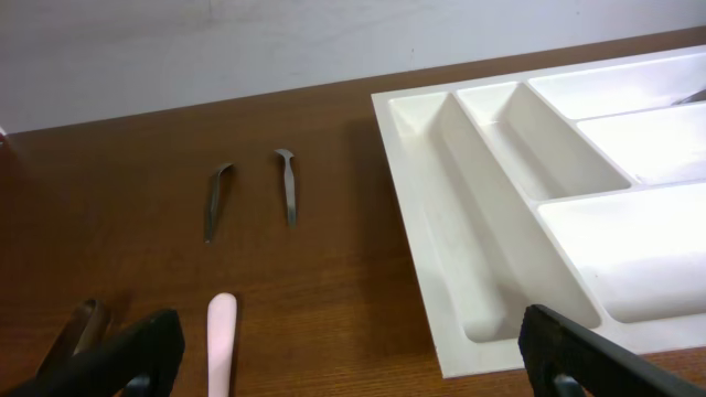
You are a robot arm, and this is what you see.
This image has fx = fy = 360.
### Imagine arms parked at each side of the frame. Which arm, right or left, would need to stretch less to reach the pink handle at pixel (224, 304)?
left

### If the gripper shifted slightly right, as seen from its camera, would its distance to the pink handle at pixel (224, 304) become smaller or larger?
larger

